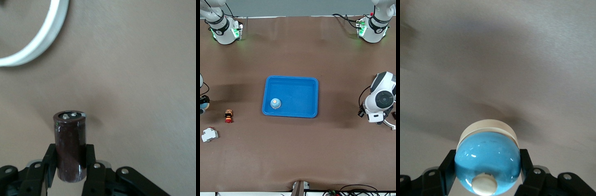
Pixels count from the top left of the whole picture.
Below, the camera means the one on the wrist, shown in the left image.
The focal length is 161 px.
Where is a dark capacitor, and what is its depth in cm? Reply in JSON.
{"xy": [69, 148], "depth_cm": 13.8}
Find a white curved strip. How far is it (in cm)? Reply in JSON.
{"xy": [24, 55], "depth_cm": 16.8}
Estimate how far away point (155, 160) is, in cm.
17.9
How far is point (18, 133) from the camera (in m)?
0.22
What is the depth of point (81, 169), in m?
0.15
